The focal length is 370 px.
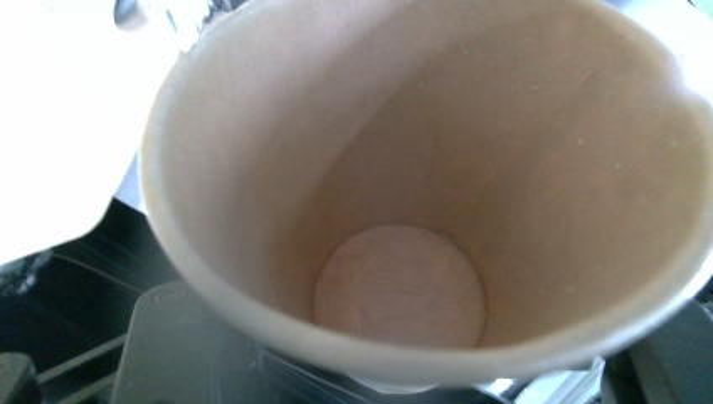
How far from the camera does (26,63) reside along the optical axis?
236mm

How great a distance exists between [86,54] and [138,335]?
30.3 centimetres

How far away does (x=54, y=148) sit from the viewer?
29.6 centimetres

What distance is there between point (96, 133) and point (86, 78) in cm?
6.2

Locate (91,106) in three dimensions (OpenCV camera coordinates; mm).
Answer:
(-223, -80, 307)

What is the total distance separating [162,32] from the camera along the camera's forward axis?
336mm

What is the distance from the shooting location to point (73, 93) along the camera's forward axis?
0.926ft

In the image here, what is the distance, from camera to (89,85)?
0.293m

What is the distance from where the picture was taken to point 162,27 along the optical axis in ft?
1.090

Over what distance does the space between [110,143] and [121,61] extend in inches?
3.47

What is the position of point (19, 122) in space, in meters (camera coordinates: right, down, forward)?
(-0.236, -0.056, 0.255)

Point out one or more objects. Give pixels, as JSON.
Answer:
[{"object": "cup", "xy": [404, 209]}]

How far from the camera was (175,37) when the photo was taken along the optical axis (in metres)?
0.357

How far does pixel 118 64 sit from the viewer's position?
1.014ft
